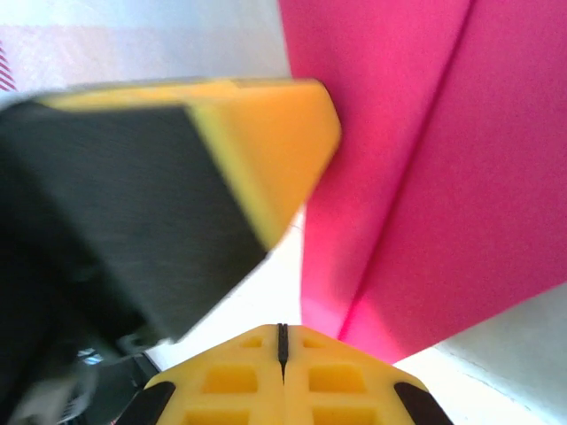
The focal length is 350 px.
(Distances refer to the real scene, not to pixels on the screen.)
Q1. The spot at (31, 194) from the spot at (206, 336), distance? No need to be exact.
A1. 0.17 m

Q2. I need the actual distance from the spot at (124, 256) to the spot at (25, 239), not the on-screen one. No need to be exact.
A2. 0.02 m

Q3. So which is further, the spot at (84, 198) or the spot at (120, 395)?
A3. the spot at (120, 395)

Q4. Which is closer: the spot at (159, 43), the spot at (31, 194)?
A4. the spot at (31, 194)

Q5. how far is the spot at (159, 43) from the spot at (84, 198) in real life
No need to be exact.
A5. 0.11 m

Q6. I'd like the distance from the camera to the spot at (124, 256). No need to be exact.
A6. 0.07 m

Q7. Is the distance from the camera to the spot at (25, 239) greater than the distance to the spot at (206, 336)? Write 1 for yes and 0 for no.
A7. 0

